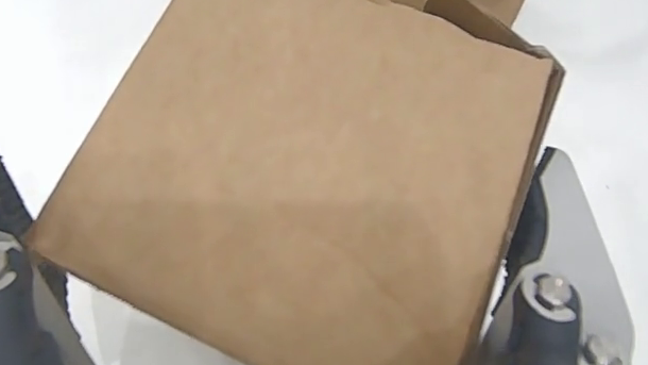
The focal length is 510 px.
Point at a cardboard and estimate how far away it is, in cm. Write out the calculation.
Location: (304, 171)
Edge pixels: (133, 64), (502, 255)
Apparent size = √((502 − 133)² + (255 − 64)²) = 416 px
Actual size ≈ 8.1 cm
Depth = focal length × actual size ÷ apparent size = 510 × 8.1 ÷ 416 = 9.9 cm
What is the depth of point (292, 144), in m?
0.098
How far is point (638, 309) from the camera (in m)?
0.164
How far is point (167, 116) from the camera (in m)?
0.100
